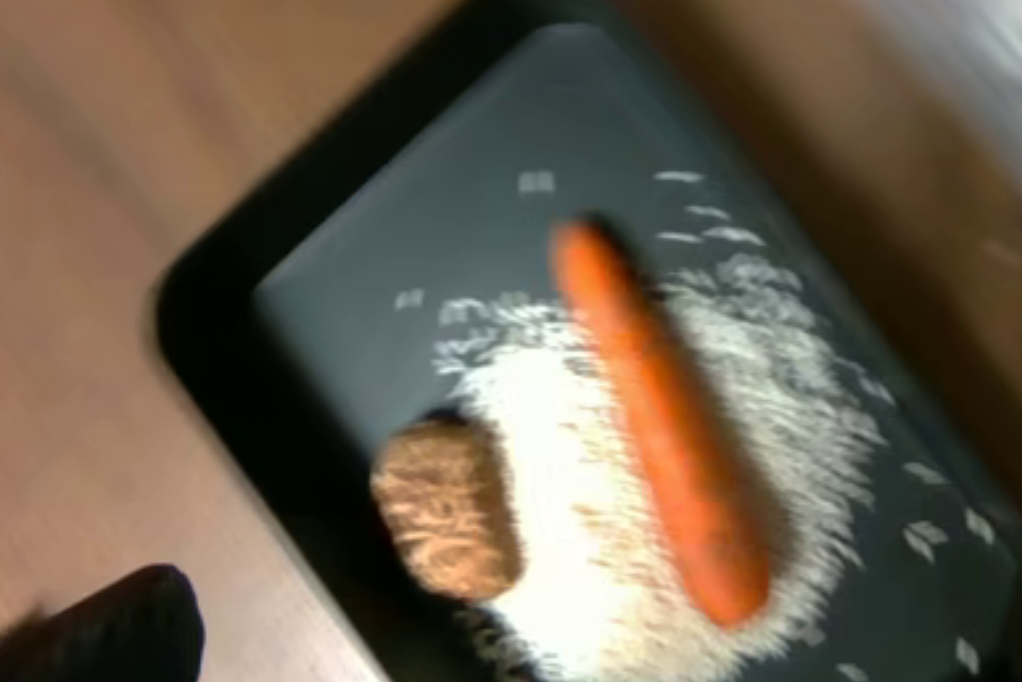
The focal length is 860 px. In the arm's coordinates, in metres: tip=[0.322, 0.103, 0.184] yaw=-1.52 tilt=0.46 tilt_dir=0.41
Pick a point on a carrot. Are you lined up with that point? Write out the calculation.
Carrot: at (685, 448)
Going straight down, the gripper lands at: (700, 396)
Error right in the image ≈ -0.004 m
Error up in the image ≈ -0.016 m
Image right, in the arm's axes = (cos(yaw), sin(yaw)) = (cos(-1.52), sin(-1.52)) = (0.051, -0.999)
Image up, in the arm's axes = (-sin(yaw), cos(yaw)) = (0.999, 0.051)
Move = error right × image right + error up × image up = -0.004 × (0.051, -0.999) + (-0.016) × (0.999, 0.051) = (-0.016, 0.003) m
Goal = tip + move = (0.322, 0.103) + (-0.016, 0.003) = (0.306, 0.106) m
Distance to move = √((-0.016)² + 0.003²) = 0.016 m
Lined up (within 0.02 m)? 0.016 < 0.02, so yes
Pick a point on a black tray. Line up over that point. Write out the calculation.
Black tray: at (532, 91)
Going straight down, the gripper lands at: (700, 396)
Error right in the image ≈ -0.058 m
Error up in the image ≈ 0.099 m
Image right, in the arm's axes = (cos(yaw), sin(yaw)) = (cos(-1.52), sin(-1.52)) = (0.051, -0.999)
Image up, in the arm's axes = (-sin(yaw), cos(yaw)) = (0.999, 0.051)
Move = error right × image right + error up × image up = -0.058 × (0.051, -0.999) + 0.099 × (0.999, 0.051) = (0.096, 0.063) m
Goal = tip + move = (0.322, 0.103) + (0.096, 0.063) = (0.418, 0.166) m
Distance to move = √(0.096² + 0.063²) = 0.115 m
Lined up before the move (within 0.02 m)? 0.115 ≥ 0.02, so no
